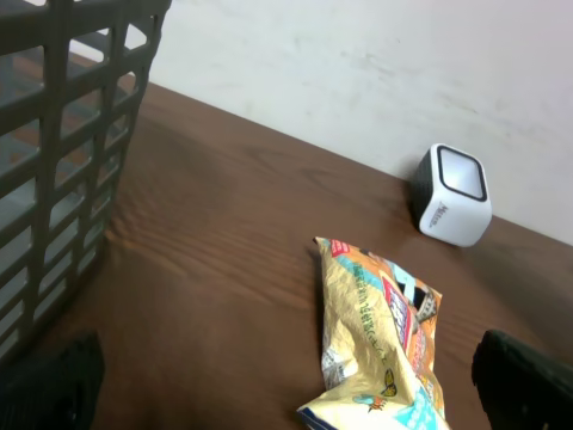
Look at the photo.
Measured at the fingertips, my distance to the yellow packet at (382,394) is 15 cm.
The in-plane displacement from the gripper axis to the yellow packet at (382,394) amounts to 6 cm right and 11 cm down.
